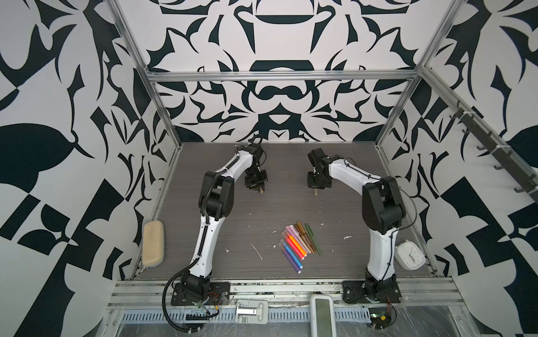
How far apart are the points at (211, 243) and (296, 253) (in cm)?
35.7
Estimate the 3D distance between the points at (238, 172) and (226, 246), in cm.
34.9
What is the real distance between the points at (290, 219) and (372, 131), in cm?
71.9
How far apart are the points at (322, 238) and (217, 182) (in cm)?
50.7
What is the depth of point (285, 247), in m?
0.850
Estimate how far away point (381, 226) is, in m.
0.548
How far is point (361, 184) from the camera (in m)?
0.599
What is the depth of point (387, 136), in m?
1.199
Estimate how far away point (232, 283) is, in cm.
78.3
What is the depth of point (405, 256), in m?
0.809
